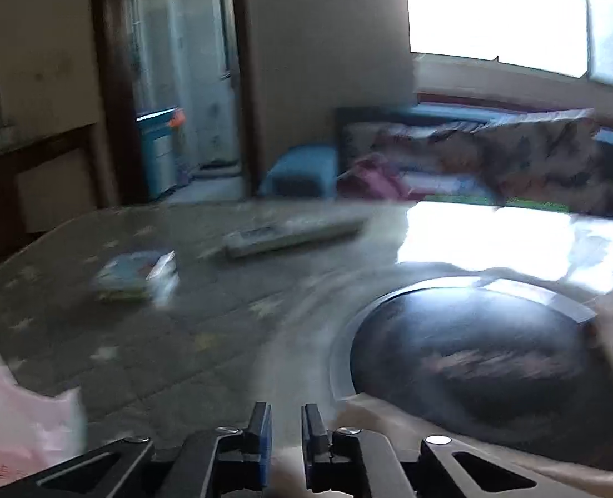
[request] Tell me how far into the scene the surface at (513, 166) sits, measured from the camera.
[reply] The camera is 5.5 feet from the surface at (513, 166).
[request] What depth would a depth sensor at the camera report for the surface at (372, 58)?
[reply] The camera is 6.0 feet from the surface at (372, 58).
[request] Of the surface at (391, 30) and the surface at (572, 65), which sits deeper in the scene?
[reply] I think the surface at (572, 65).
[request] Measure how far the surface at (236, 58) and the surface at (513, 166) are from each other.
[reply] 4.5 feet or so.
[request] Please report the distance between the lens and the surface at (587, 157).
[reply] Roughly 5.4 feet.
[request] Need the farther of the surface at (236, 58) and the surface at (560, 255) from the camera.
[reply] The farther one is the surface at (236, 58).
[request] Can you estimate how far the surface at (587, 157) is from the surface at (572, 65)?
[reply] That's roughly 3.9 feet.
